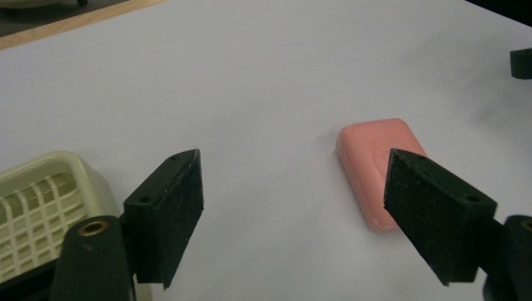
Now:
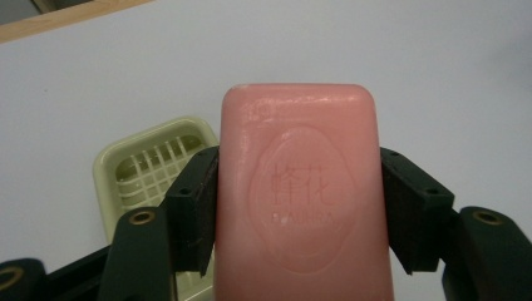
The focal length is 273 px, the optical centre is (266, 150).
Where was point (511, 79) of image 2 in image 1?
[425, 79]
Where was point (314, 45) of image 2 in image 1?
[225, 64]
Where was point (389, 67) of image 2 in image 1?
[303, 78]
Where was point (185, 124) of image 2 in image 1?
[55, 161]
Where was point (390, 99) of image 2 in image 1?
[303, 111]
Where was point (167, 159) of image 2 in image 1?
[32, 207]
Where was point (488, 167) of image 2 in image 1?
hidden
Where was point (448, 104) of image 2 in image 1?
[363, 110]
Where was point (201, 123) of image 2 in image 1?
[71, 157]
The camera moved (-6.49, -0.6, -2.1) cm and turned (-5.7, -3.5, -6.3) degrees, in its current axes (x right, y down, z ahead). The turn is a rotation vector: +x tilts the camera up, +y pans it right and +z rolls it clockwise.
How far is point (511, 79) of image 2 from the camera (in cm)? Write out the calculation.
Match in image 1: (425, 79)
Lens distortion: small
Without the rotation = (425, 79) rotated by (5.7, 3.5, 6.3) degrees = (462, 66)
Parallax in x = 462 - 511 = -49 px
Pixels from centre = 462 - 266 = 196 px
Depth = (focal length * move right - pixels from centre * move ahead) / parallax = (273 * (-6.49) - 196 * (-2.1)) / (-49) = (-1771.77 - (-411.6)) / (-49) = -1360.17 / (-49) = 27.8 cm
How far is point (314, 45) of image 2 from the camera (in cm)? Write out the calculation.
Match in image 1: (225, 64)
Lens distortion: small
Without the rotation = (225, 64) rotated by (5.7, 3.5, 6.3) degrees = (252, 31)
Parallax in x = 252 - 314 = -62 px
Pixels from centre = 252 - 266 = -14 px
Depth = (focal length * move right - pixels from centre * move ahead) / parallax = (273 * (-6.49) - (-14) * (-2.1)) / (-62) = (-1771.77 - 29.4) / (-62) = -1801.17 / (-62) = 29.1 cm
